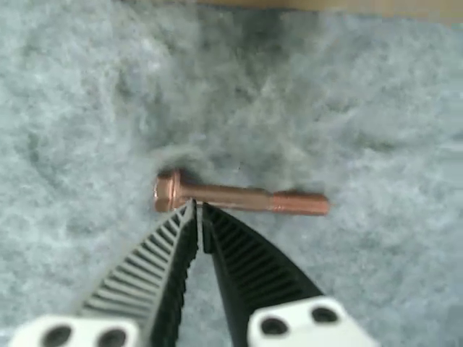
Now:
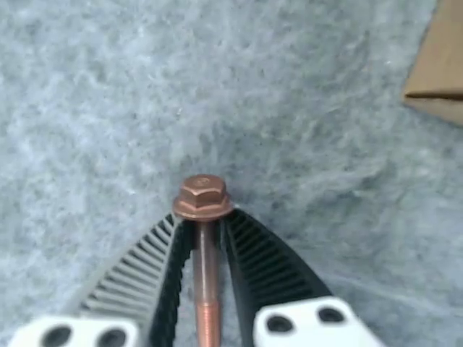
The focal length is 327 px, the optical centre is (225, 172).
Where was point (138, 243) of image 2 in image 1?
on the gripper
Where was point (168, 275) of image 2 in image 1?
on the gripper
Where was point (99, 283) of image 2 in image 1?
on the gripper
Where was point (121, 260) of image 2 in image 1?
on the gripper
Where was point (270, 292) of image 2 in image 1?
on the gripper
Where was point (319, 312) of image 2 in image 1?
on the gripper
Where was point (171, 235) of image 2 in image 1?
on the gripper
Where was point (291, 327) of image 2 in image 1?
on the gripper
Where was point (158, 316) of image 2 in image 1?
on the gripper
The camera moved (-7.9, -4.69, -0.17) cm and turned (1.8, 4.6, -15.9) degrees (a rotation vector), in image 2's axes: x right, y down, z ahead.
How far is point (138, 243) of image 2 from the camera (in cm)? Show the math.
Match in image 1: it moves with the camera, so can't triangulate
Depth ≈ 10.0 cm
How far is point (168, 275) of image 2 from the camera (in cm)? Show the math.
Match in image 1: it moves with the camera, so can't triangulate
Depth ≈ 8.9 cm
